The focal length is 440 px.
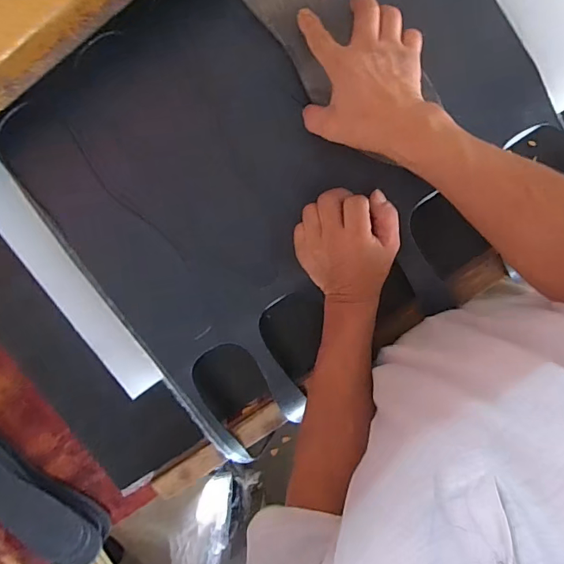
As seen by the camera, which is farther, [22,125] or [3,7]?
[22,125]

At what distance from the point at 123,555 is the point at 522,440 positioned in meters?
1.328

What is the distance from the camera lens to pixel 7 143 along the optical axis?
0.508 m

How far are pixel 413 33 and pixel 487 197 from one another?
0.605 feet

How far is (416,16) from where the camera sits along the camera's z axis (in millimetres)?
442

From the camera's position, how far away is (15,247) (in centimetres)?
53.7

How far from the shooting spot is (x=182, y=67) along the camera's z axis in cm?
46.9

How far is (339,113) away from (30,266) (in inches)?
15.93

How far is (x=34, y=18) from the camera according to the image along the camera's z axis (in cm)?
40.2

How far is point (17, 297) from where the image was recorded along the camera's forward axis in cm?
58.4

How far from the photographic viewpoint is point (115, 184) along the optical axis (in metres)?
0.509

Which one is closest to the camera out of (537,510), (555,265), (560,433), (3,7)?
(537,510)

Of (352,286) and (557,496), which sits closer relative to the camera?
(557,496)

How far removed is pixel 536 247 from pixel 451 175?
0.089m

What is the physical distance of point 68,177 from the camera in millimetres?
512

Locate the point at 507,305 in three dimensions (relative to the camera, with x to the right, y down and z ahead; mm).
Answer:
(215, 20, 406)

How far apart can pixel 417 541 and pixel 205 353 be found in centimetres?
35.3

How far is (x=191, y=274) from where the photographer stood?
0.532m

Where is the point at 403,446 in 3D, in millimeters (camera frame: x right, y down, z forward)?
(89, 116, 321)

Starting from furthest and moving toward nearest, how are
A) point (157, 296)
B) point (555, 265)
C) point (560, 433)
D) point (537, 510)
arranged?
1. point (157, 296)
2. point (555, 265)
3. point (560, 433)
4. point (537, 510)

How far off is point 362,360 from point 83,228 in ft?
1.174

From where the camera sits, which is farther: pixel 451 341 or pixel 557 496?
pixel 451 341

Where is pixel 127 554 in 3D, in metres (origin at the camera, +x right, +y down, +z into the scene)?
(-0.401, 0.711, 1.248)
